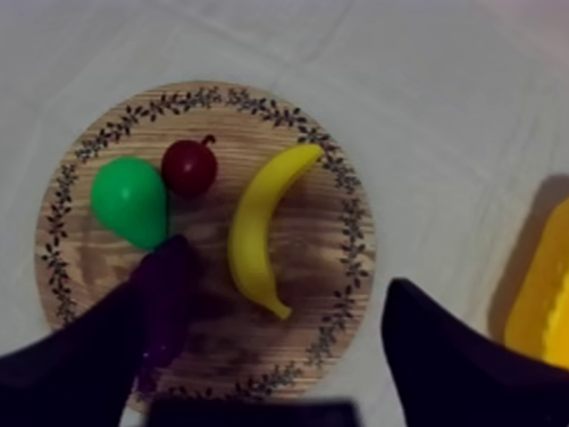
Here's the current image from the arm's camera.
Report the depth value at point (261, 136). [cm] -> Roughly 39.2 centimetres from the viewpoint.
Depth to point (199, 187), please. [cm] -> Point (199, 187) sits about 35.9 centimetres away.
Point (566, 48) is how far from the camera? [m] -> 0.453 metres.
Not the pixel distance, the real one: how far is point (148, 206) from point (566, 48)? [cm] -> The distance is about 52.4 centimetres.
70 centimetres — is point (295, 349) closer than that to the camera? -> Yes
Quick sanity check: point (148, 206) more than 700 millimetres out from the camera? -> No
